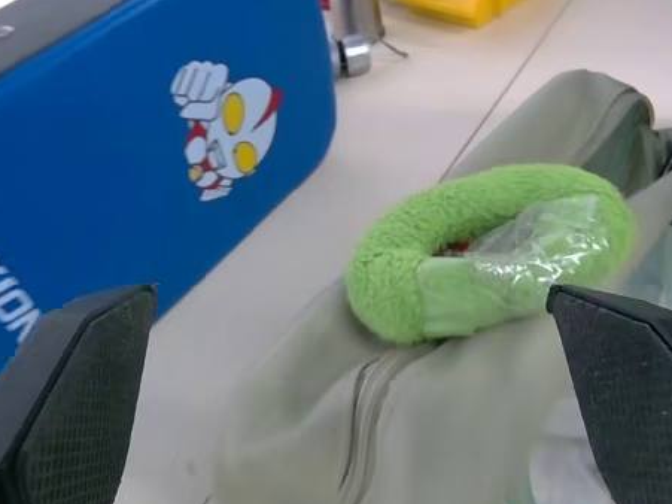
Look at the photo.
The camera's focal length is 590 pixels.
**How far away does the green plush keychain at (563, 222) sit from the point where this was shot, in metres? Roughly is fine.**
0.16 metres

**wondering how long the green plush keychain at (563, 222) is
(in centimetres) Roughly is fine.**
8 centimetres

